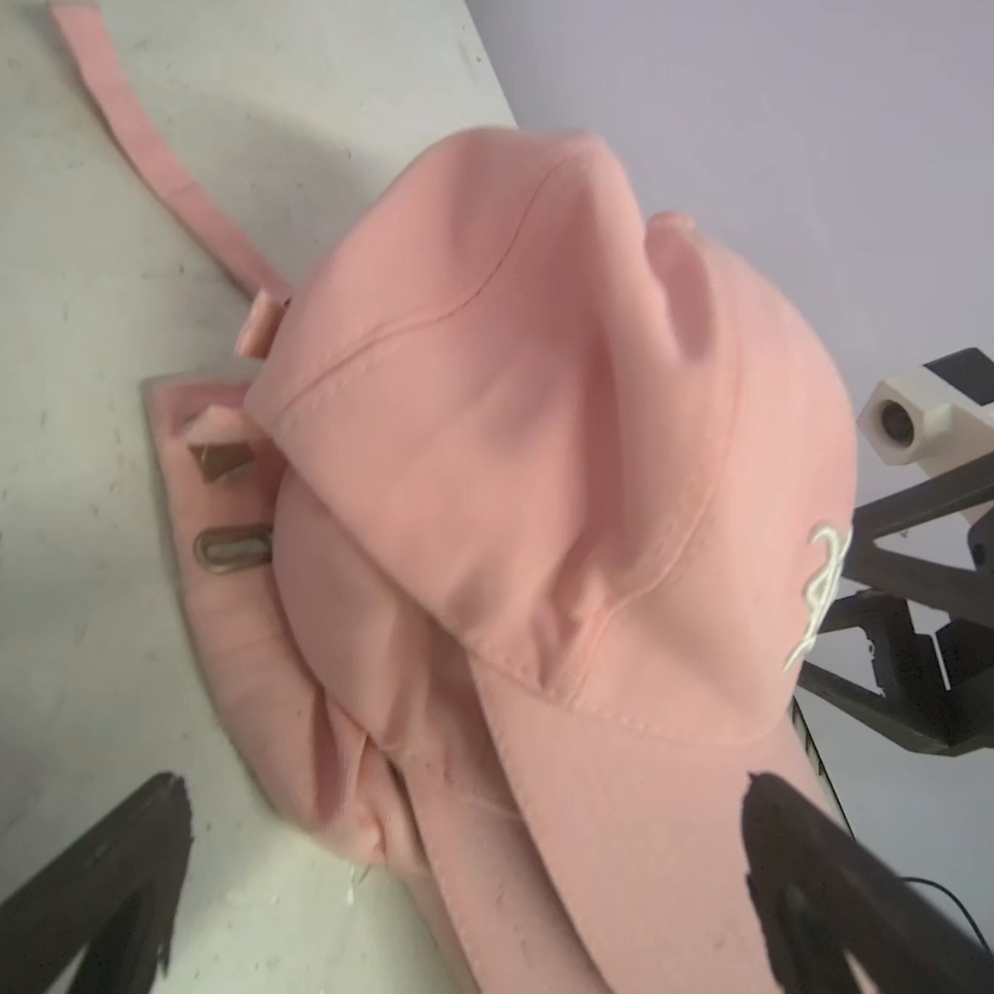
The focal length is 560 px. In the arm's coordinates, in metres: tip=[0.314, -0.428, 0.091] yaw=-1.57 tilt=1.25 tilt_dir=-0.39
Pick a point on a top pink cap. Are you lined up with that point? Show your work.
Top pink cap: pixel (551, 447)
Going straight down, the gripper lands at: (252, 834)
Offset right in the image ≈ 0.001 m
Offset up in the image ≈ 0.062 m
Image right, in the arm's axes = (cos(yaw), sin(yaw)) = (cos(-1.57), sin(-1.57)) = (0.001, -1.000)
Image up, in the arm's axes = (-sin(yaw), cos(yaw)) = (1.000, 0.001)
Move = offset right * image right + offset up * image up = 0.001 * (0.001, -1.000) + 0.062 * (1.000, 0.001) = (0.062, -0.001) m
Goal = tip + move = (0.314, -0.428) + (0.062, -0.001) = (0.376, -0.429) m
Length of the move = sqrt(0.062^2 + (-0.001)^2) = 0.062 m
Lined up (within 0.02 m)? 0.062 >= 0.02, so no
